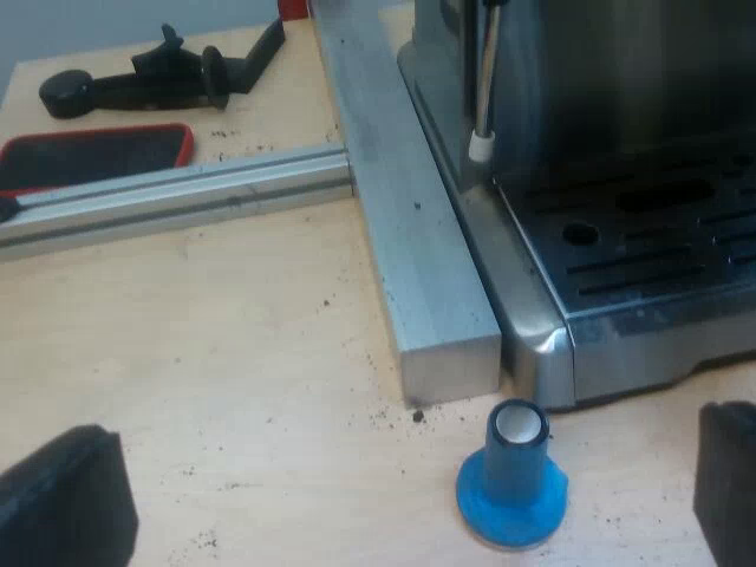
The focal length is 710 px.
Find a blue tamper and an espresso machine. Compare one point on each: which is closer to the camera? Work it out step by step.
Blue tamper: at (510, 484), depth ~ 30.6 cm
Espresso machine: at (588, 124), depth ~ 40.5 cm
Compare the depths: 30.6 < 40.5
Closer to the camera: blue tamper
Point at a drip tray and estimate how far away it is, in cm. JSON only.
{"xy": [623, 233], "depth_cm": 37.6}
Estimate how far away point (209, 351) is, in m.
0.418
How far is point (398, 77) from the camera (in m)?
0.514
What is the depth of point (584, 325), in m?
0.340
